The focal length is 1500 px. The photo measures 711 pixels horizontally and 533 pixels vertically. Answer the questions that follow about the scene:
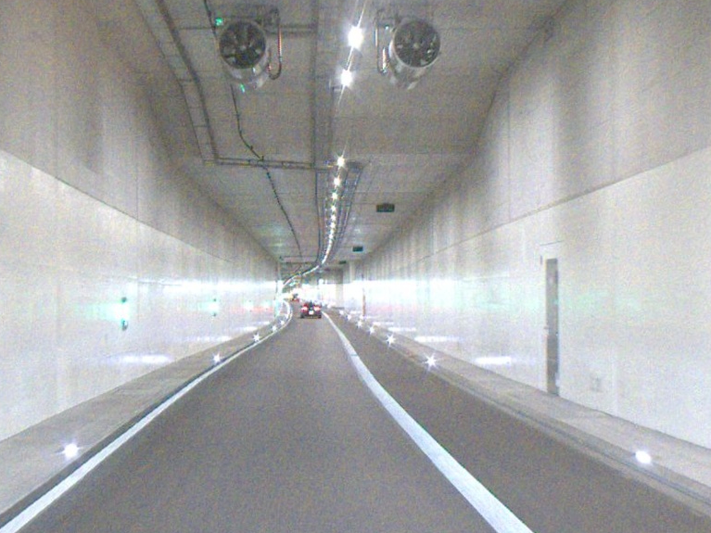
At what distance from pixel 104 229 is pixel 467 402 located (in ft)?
21.8

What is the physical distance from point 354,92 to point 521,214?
5.39 metres

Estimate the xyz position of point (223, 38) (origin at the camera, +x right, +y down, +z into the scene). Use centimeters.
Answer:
(-207, -339, 2340)

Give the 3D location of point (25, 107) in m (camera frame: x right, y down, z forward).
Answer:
(-3.96, -1.82, 17.87)

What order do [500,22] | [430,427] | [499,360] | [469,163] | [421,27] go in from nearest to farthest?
1. [430,427]
2. [421,27]
3. [500,22]
4. [499,360]
5. [469,163]

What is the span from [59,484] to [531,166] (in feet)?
52.0

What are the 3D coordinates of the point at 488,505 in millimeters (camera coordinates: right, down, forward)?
(1008, 1726, 11333)

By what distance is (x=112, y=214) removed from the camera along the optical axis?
25.8 metres

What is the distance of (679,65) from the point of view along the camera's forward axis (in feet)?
55.1

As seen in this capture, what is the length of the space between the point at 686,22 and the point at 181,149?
21.1 meters

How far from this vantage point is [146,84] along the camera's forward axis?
31218 millimetres

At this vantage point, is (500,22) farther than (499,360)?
No

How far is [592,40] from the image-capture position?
851 inches

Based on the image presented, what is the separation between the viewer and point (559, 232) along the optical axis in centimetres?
2482

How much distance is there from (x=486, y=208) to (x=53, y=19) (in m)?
16.1

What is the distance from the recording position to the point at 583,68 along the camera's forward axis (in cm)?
2233

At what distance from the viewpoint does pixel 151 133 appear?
1313 inches

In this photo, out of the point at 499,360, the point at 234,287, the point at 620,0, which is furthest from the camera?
the point at 234,287

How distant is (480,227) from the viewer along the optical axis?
3543cm

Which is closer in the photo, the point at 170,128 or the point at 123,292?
the point at 123,292

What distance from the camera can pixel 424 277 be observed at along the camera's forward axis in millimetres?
54689

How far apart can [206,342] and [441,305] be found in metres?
7.57
